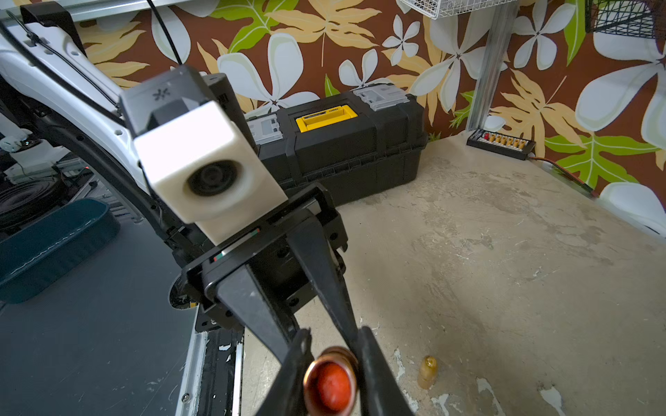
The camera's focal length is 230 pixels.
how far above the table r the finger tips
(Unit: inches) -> 10.9
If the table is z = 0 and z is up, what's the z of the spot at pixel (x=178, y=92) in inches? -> 14.0
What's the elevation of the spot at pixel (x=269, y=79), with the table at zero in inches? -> 9.3
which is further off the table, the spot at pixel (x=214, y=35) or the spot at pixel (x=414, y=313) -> spot at pixel (x=214, y=35)
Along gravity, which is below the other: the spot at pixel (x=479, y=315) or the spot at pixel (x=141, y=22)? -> spot at pixel (x=479, y=315)
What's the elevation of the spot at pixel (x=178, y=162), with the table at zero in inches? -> 13.5
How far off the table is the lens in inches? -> 14.8
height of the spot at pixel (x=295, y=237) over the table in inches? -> 11.0
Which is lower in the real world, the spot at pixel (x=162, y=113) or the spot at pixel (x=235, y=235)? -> spot at pixel (x=235, y=235)
